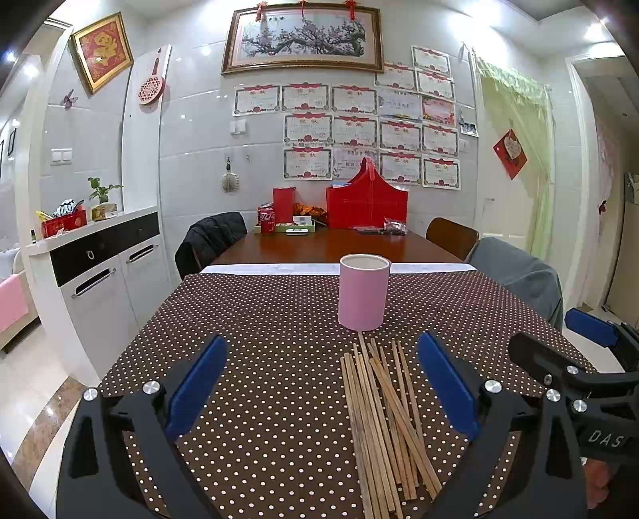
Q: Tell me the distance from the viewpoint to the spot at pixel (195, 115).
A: 115.3 centimeters.
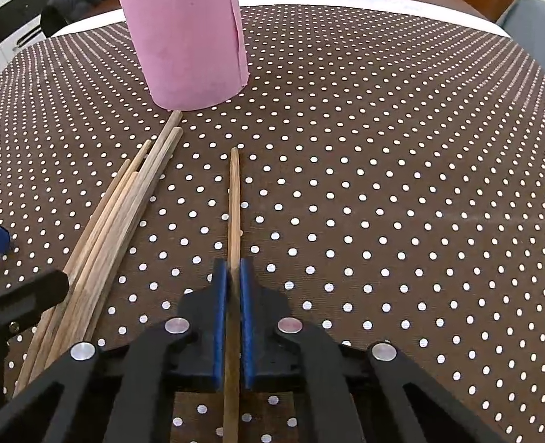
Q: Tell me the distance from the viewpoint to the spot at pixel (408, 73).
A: 21.4 centimeters.
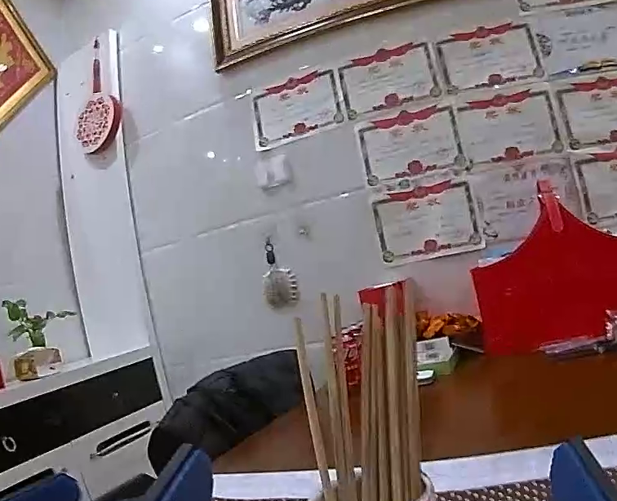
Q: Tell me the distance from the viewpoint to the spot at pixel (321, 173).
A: 141.6 centimeters.
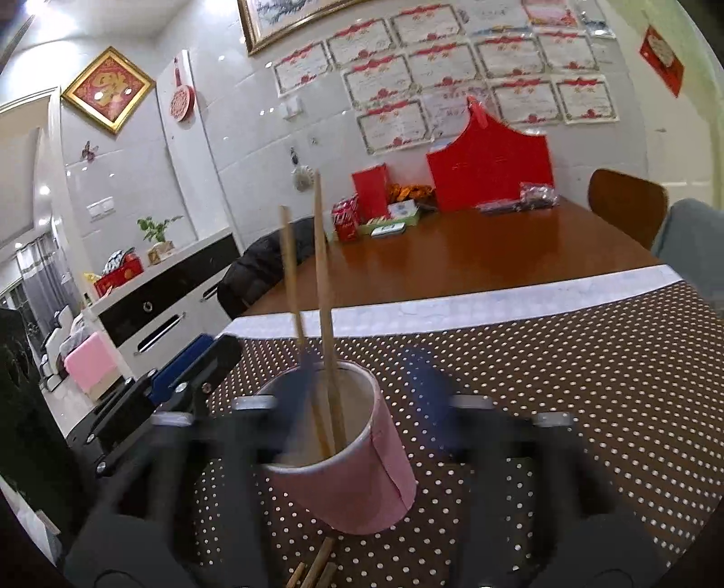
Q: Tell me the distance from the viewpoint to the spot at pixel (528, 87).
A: 71.9 centimeters.
